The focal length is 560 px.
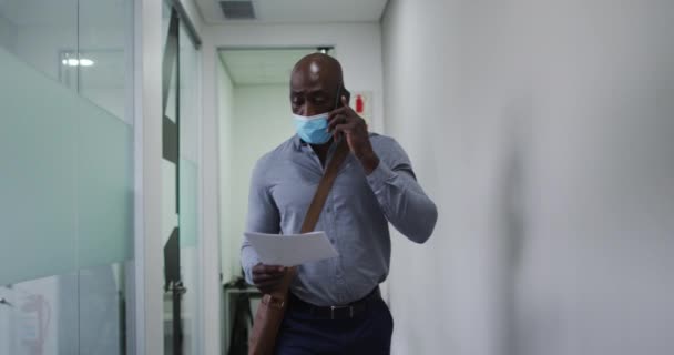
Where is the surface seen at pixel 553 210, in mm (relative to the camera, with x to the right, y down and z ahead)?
(491, 74, 1269)

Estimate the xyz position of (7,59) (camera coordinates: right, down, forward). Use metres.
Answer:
(-0.81, -0.29, 1.37)

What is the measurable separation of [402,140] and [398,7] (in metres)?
0.82

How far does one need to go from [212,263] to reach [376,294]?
2.89 meters

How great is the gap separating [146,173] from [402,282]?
1.74m

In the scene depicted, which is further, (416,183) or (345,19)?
(345,19)

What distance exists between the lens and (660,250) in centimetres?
88

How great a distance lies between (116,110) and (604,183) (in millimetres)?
1862

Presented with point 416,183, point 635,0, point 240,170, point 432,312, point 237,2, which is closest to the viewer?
point 635,0

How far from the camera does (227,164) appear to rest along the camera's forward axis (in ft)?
18.7

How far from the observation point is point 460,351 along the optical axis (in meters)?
2.10

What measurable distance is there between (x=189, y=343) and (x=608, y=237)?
3.30 metres

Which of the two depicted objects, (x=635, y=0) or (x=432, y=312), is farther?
(x=432, y=312)

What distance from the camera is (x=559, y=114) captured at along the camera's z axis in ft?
4.06

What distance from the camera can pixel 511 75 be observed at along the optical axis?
1.54m

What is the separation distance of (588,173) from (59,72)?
1.52m

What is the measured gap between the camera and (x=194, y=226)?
3.94 metres

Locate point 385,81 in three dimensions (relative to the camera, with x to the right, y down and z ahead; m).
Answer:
(0.36, -0.72, 4.20)

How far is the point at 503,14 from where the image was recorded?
159 cm

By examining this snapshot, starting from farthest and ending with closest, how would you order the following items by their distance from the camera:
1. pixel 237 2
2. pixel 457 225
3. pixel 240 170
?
1. pixel 240 170
2. pixel 237 2
3. pixel 457 225

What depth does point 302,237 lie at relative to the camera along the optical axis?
1115 mm

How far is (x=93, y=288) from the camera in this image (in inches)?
78.3

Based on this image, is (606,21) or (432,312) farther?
(432,312)
